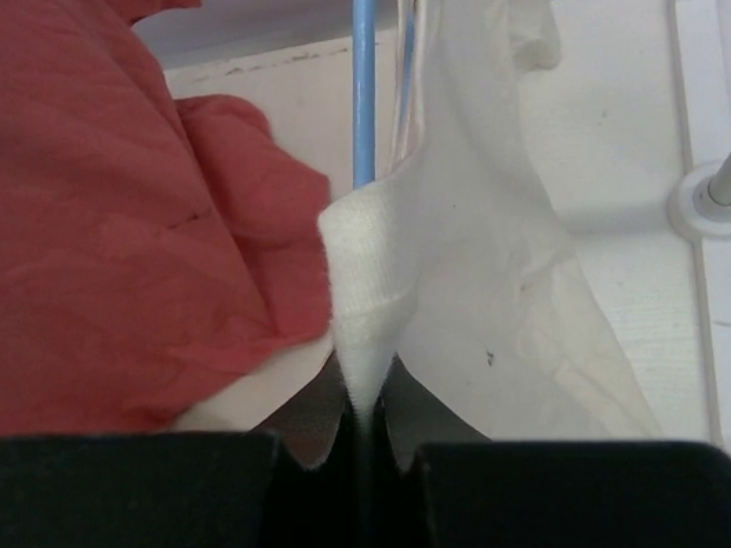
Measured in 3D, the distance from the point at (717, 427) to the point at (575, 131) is 24.6 centimetres.
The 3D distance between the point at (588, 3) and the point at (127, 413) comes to 51.5 centimetres.
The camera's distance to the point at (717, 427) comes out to 36.4 centimetres.
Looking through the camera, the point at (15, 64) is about 29.5 centimetres away.
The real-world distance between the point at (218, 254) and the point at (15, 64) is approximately 17.0 centimetres.
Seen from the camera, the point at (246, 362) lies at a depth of 45.6 centimetres.
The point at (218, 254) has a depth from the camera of 40.4 centimetres.
